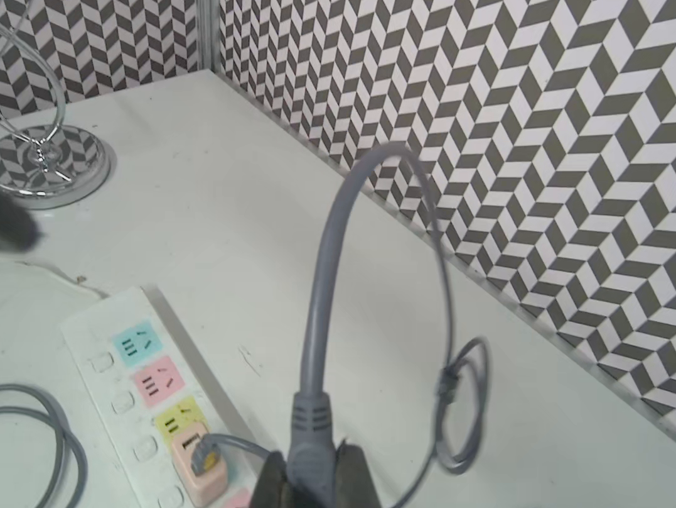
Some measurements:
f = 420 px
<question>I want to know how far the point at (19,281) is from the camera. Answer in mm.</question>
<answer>408 mm</answer>
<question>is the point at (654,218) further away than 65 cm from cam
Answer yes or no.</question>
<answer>No</answer>
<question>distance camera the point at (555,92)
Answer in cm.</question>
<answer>42.9 cm</answer>
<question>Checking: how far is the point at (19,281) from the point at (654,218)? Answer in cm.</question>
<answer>62.5 cm</answer>
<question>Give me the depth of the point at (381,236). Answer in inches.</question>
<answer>24.4 in</answer>
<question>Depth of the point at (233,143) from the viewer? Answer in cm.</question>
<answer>67.0 cm</answer>
